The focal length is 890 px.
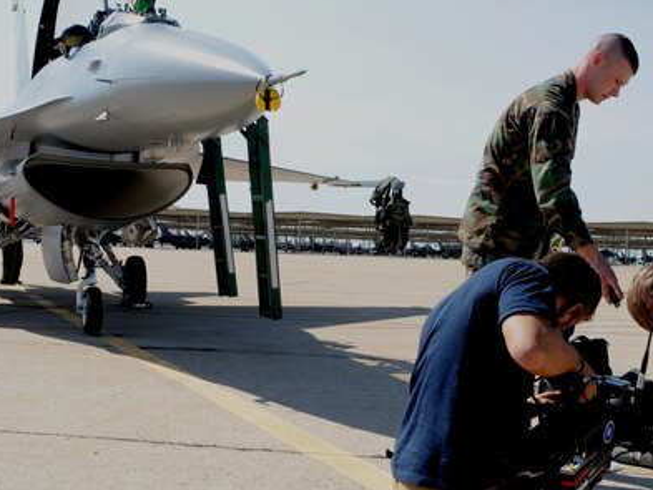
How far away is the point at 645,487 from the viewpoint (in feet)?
13.3

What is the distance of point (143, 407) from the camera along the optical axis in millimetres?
5390

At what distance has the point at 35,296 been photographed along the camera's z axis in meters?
14.5

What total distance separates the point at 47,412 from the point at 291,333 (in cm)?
466

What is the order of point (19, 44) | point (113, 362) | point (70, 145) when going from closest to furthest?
1. point (113, 362)
2. point (70, 145)
3. point (19, 44)

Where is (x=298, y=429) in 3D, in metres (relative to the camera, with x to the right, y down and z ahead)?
(-0.15, 1.01, 4.90)

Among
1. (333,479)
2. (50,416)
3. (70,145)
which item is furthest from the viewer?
(70,145)

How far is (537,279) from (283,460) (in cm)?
211

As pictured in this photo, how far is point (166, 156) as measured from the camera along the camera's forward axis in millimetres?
9421

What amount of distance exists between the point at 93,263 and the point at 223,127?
266 cm

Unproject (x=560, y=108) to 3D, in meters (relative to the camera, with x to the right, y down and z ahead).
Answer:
(1.05, -0.61, 3.89)

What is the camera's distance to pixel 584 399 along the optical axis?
2633 mm

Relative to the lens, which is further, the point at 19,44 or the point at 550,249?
the point at 19,44

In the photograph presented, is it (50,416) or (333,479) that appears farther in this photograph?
(50,416)

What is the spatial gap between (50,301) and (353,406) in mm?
8933

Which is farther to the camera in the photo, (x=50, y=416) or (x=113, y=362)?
(x=113, y=362)

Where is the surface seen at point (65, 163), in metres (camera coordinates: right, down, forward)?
(-2.57, -0.81, 9.03)

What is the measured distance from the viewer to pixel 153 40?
8.13 meters

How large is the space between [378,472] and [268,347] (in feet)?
14.1

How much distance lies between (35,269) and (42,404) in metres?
20.4

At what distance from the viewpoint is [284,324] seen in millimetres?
10597

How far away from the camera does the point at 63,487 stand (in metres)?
3.71

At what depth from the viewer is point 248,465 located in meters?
4.10
